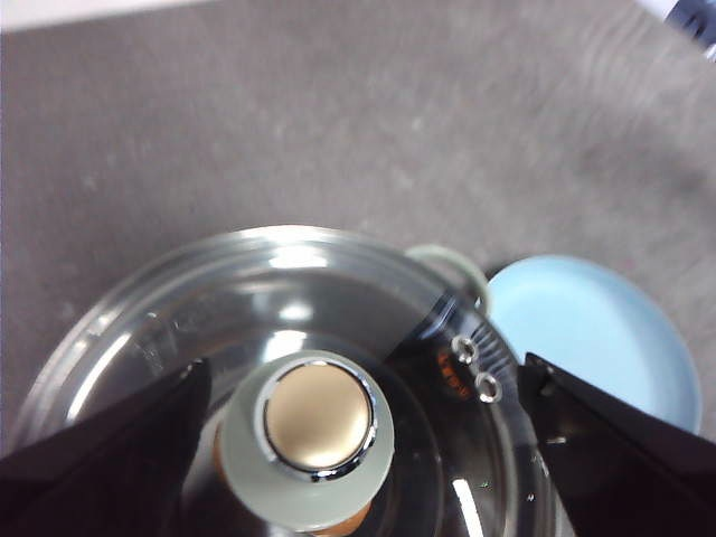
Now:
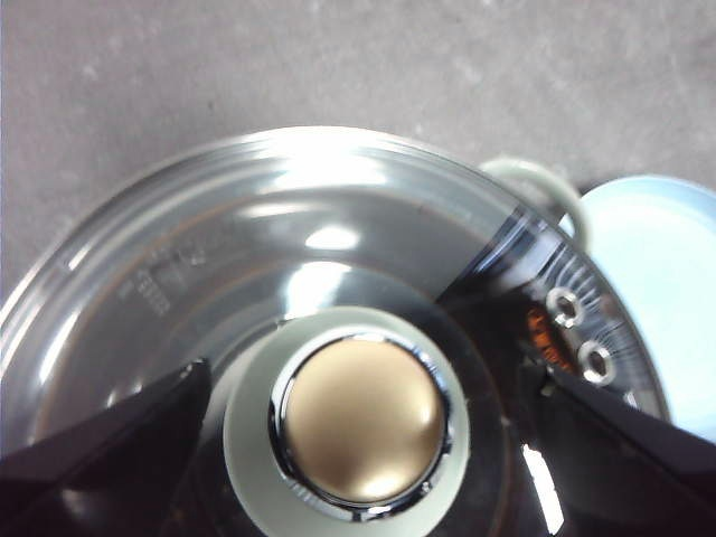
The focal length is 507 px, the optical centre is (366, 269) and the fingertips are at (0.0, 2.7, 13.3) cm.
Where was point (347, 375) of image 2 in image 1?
[307, 387]
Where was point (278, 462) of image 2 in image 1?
[263, 448]
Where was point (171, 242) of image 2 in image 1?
[171, 314]
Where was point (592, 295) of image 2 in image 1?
[486, 341]
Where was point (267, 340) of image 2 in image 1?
[250, 375]
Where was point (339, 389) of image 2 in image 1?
[301, 397]
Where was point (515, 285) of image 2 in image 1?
[434, 338]
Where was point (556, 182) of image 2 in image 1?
[463, 263]
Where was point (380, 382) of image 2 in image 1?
[329, 391]
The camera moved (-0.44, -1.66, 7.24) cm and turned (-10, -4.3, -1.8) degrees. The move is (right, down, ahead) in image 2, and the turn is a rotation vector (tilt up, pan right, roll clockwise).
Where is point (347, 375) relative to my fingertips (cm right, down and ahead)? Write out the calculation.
Match in image 1: (307, 387)
Lens distortion: small
Corrected for the turn = (307, 387) rotated by (10, 4.3, 1.8) degrees = (344, 295)
Shift in y = 295 - 375 = -80 px
Pixels from centre = 295 - 269 = 26 px
Depth = (focal length * move down - pixels from centre * move ahead) / shift = (507 * (-1.66) - 26 * 7.24) / (-80) = (-841.62 - 188.24) / (-80) = -1029.86 / (-80) = 12.9 cm
Right of the camera = (x - centre x) * depth / focal length = (347 - 366) * 12.9 / 507 = -0.5 cm
Down from the camera = (y - centre y) * depth / focal length = (375 - 269) * 12.9 / 507 = 2.7 cm
From the fingertips = (right, down, depth) - fingertips = (-0.5, 2.7, 12.9) - (0.0, 2.7, 13.3) = (-0.5, 0.0, -0.4) cm
If I closed now, would that point be between the fingertips? yes
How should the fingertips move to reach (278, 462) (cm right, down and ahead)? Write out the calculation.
Match in image 1: (263, 448)
Lens distortion: small
Corrected for the turn = (263, 448) rotated by (10, 4.3, 1.8) degrees = (302, 349)
Shift in y = 349 - 462 = -113 px
Pixels from centre = 349 - 269 = 80 px
Depth = (focal length * move down - pixels from centre * move ahead) / shift = (507 * (-1.66) - 80 * 7.24) / (-113) = (-841.62 - 579.2) / (-113) = -1420.82 / (-113) = 12.6 cm
Right of the camera = (x - centre x) * depth / focal length = (278 - 366) * 12.6 / 507 = -2.2 cm
Down from the camera = (y - centre y) * depth / focal length = (462 - 269) * 12.6 / 507 = 4.8 cm
From the fingertips = (right, down, depth) - fingertips = (-2.2, 4.8, 12.6) - (0.0, 2.7, 13.3) = (-2.2, 2.1, -0.7) cm
If I closed now, would that point be between the fingertips? maybe
